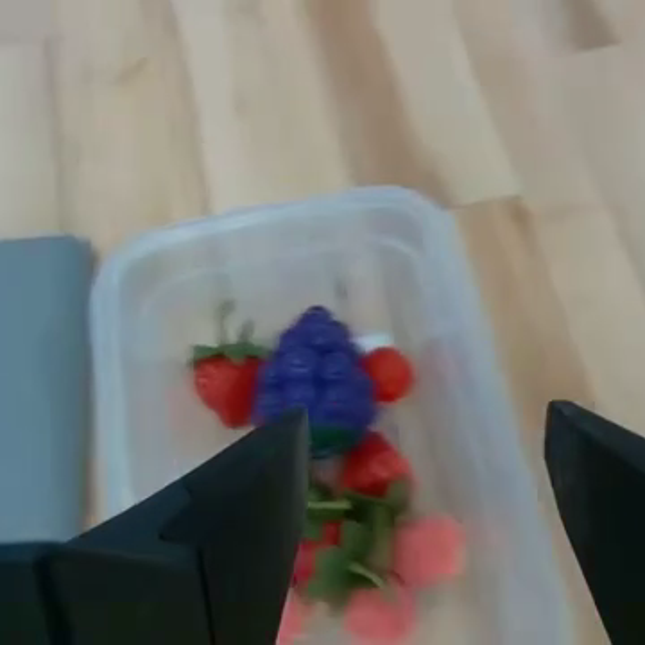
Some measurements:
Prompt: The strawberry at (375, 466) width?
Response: ~2.2 cm

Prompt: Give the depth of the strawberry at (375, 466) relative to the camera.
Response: ~22.5 cm

